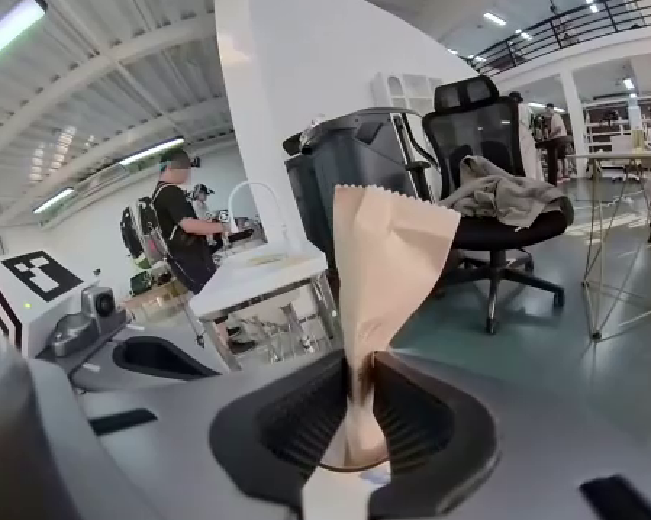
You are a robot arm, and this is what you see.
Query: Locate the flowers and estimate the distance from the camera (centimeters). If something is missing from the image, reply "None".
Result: None
